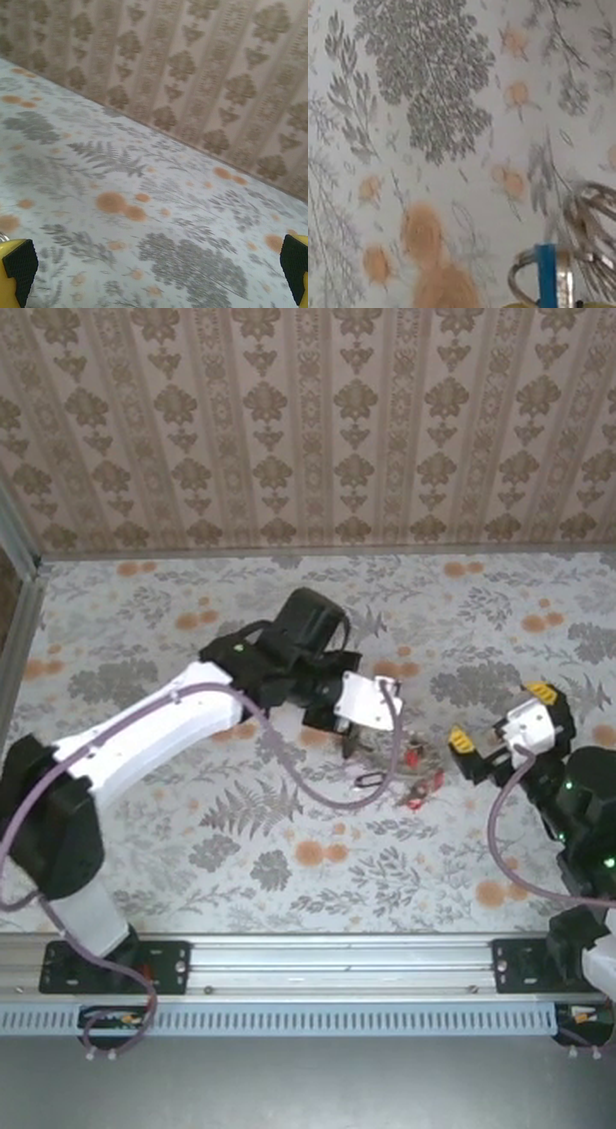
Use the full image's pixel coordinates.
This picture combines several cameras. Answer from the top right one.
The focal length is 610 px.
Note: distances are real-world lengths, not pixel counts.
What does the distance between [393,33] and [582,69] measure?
136 mm

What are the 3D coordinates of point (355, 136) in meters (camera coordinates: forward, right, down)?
(0.395, -0.065, -0.011)

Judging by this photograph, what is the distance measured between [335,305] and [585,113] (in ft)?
0.66

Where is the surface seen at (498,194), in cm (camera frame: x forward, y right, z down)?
(32.4, 2.0, 2.1)

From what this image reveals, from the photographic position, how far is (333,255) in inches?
15.68

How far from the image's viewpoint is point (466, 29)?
1.136 feet

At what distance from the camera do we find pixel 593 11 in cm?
29.6

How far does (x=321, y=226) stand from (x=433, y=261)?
0.315 ft

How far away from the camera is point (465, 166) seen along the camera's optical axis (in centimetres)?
33.9

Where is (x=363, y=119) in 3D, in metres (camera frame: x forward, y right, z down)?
(0.392, -0.060, -0.022)

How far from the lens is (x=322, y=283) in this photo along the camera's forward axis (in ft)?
1.32

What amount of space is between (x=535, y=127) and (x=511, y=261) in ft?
0.23

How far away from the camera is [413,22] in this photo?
372mm

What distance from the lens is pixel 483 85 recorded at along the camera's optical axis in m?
0.34

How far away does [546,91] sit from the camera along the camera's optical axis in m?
0.31

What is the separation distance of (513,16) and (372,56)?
0.11m

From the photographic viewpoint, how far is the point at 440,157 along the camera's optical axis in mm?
350

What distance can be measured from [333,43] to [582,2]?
0.18 metres
